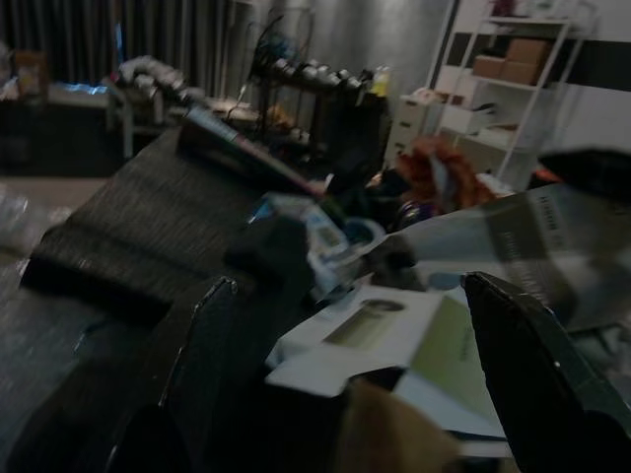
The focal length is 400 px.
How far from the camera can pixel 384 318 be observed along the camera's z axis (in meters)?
0.274

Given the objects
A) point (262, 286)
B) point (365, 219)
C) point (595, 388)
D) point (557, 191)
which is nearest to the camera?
point (595, 388)

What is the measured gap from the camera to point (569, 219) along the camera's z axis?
0.991ft

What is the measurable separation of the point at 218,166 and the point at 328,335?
0.212 meters

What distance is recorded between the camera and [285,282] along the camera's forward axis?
223 mm

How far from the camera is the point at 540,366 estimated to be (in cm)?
7.4

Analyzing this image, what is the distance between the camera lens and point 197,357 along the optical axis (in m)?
0.079

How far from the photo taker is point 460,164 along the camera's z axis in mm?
459

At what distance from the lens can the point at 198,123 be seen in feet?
1.256

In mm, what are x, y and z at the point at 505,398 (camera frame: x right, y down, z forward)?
(40, 36, 87)

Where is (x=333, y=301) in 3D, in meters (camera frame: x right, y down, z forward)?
(0.011, 0.050, 0.304)

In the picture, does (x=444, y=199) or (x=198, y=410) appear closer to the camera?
(x=198, y=410)

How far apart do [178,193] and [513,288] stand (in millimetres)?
286

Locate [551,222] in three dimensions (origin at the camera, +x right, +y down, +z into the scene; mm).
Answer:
(176, -9, 305)

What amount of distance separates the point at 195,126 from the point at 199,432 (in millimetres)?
349

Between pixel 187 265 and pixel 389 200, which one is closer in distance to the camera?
pixel 187 265

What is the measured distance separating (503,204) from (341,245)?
13.6 cm

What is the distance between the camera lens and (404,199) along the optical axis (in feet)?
1.505

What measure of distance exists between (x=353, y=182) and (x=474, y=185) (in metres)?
0.143

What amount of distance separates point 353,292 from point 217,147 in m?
0.192

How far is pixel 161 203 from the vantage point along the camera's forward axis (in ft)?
1.000

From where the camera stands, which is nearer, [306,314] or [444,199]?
[306,314]

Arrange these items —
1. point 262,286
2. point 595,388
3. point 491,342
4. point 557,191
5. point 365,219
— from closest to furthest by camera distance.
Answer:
point 595,388
point 491,342
point 262,286
point 557,191
point 365,219
